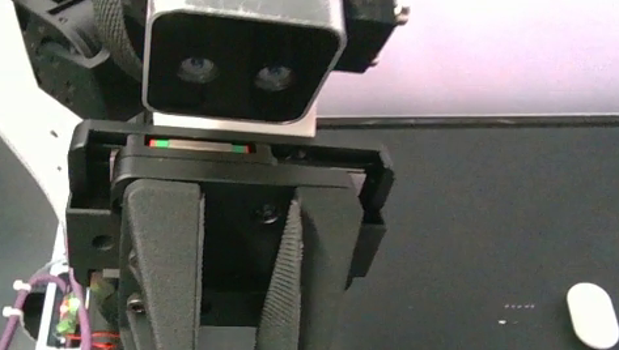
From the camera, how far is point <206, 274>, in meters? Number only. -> 0.18
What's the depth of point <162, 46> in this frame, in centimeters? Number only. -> 12
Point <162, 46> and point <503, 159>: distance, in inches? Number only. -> 26
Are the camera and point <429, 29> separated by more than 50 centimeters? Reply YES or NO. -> YES.
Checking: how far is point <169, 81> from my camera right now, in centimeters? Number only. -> 13
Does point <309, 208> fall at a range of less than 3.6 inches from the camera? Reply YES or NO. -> NO.
